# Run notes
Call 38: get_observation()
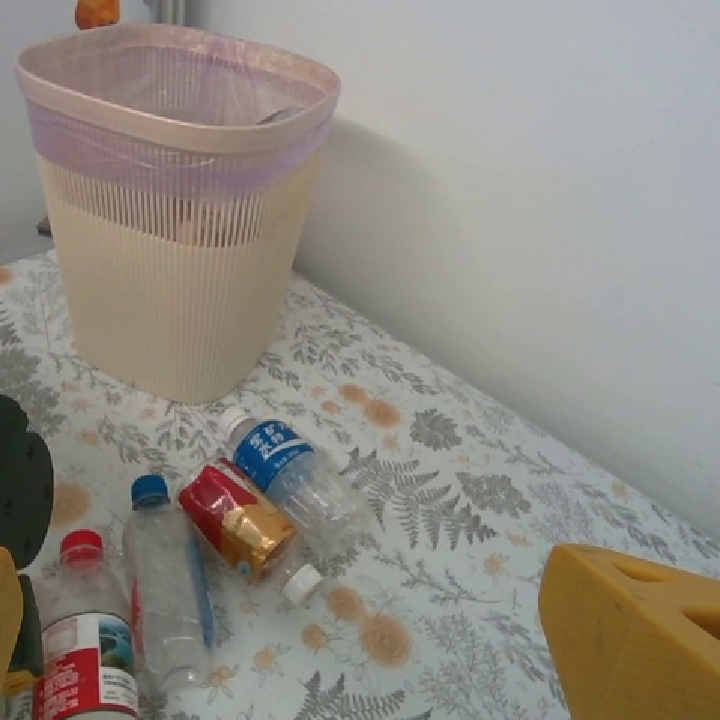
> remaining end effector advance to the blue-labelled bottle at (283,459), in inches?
approximately 13.7 inches
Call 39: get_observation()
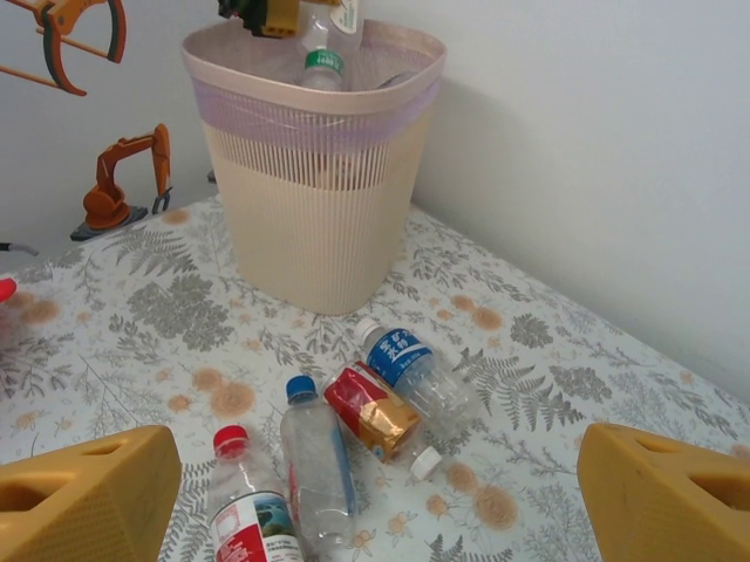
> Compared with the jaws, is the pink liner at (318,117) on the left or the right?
left
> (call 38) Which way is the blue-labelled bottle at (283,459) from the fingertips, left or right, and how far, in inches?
right: 0.2 inches
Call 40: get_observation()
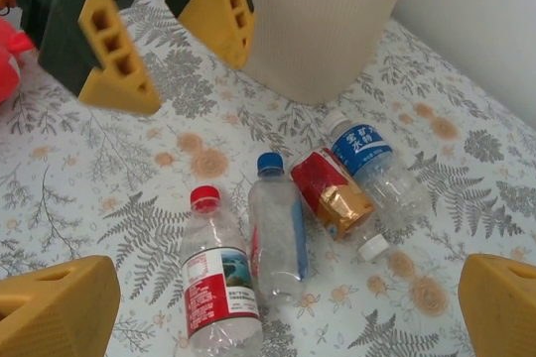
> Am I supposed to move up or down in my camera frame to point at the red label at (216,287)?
down
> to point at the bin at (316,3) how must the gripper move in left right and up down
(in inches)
right: 1.2 inches and up: 0.3 inches
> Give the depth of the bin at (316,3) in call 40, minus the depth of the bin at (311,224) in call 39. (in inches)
-2.7 inches
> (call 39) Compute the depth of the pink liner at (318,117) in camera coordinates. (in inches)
approximately 16.0 inches
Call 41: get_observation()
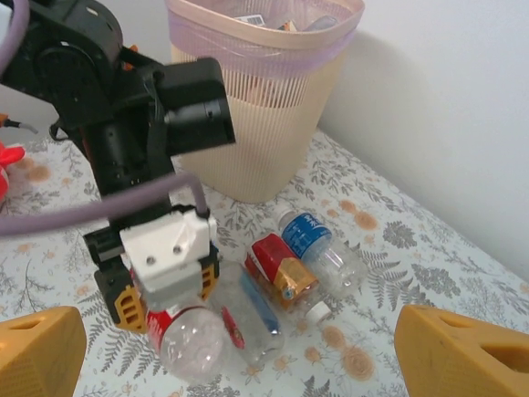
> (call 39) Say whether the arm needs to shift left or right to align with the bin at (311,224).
left
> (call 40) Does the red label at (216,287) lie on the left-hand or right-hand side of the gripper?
left
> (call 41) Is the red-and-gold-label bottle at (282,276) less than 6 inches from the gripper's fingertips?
no
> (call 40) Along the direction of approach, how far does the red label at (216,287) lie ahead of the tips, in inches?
approximately 6.7 inches
